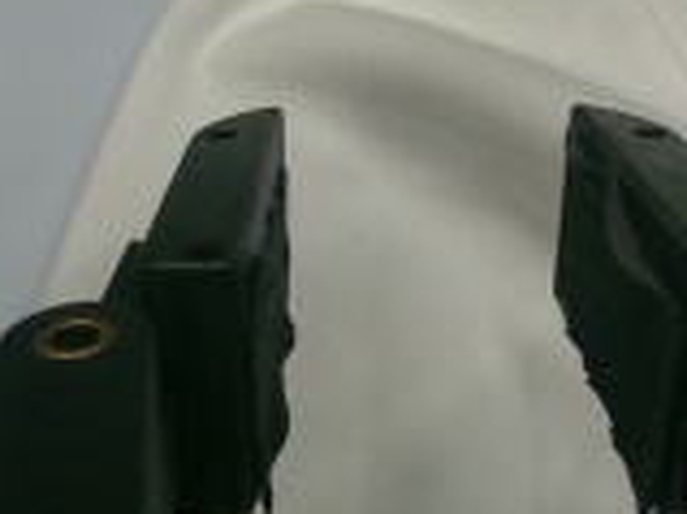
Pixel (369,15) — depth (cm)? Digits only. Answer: 18.5
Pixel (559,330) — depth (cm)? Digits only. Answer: 16.0
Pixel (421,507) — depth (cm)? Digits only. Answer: 14.9
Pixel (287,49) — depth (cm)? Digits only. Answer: 18.3
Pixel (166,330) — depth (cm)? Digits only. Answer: 7.9
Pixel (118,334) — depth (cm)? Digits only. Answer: 7.7
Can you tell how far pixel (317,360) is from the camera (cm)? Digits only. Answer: 15.8
